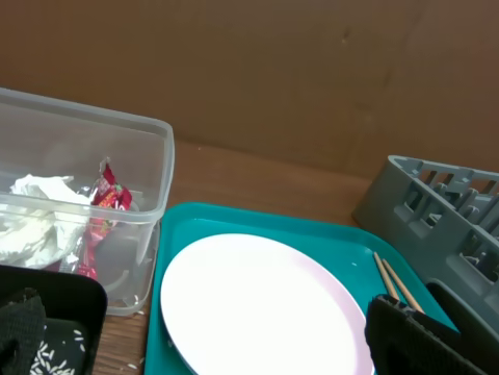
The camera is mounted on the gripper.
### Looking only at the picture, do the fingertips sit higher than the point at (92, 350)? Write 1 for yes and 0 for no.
1.

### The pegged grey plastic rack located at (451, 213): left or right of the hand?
Right.

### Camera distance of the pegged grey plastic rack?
About 36.9 cm.

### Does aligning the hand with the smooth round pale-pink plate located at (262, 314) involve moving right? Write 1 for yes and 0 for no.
1

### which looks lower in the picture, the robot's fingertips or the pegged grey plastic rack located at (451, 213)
The robot's fingertips.

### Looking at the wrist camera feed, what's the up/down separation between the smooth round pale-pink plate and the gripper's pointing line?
Down by 16.3 cm.

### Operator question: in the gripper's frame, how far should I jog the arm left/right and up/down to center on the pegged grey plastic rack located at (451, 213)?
Right by 27.0 cm and down by 11.4 cm.

